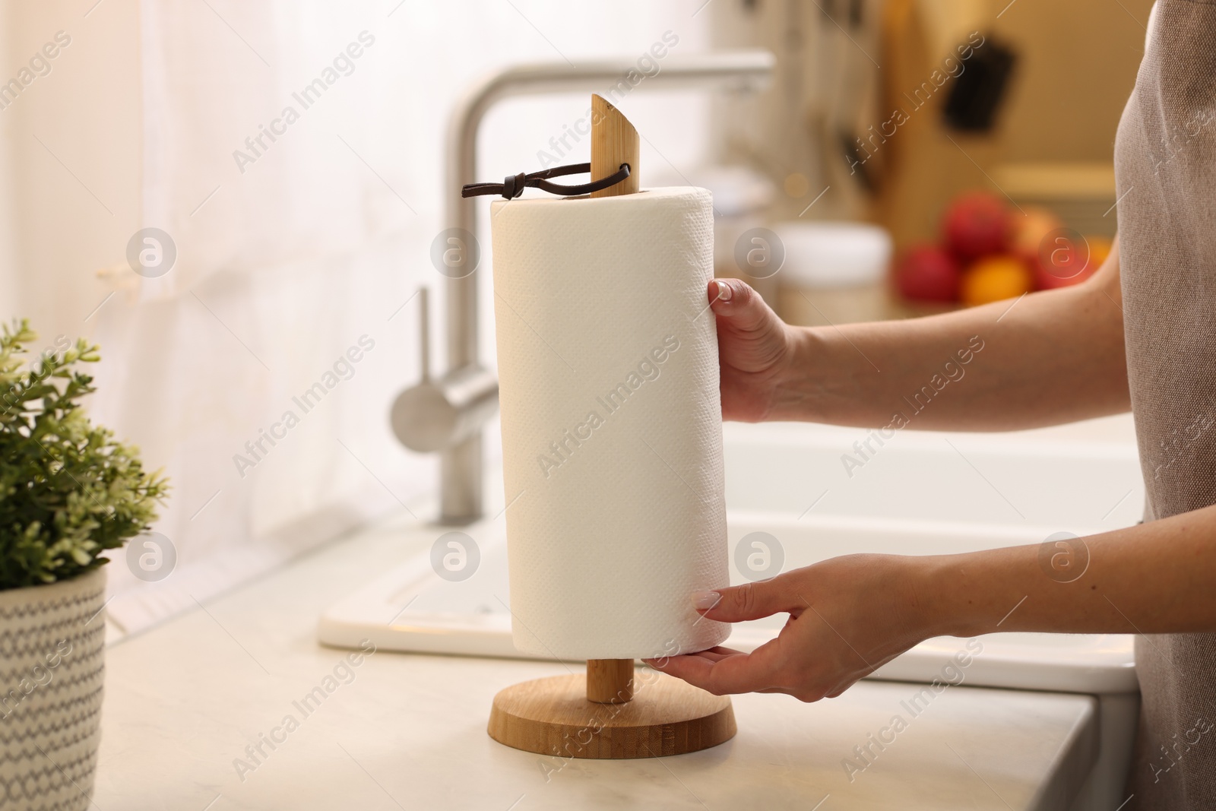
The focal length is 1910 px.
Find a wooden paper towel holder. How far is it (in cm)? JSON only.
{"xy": [608, 683], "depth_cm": 94.5}
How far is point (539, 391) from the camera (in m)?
0.900
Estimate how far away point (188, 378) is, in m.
1.187
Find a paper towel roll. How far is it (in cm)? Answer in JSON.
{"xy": [611, 421], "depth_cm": 89.2}
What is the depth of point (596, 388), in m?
0.888
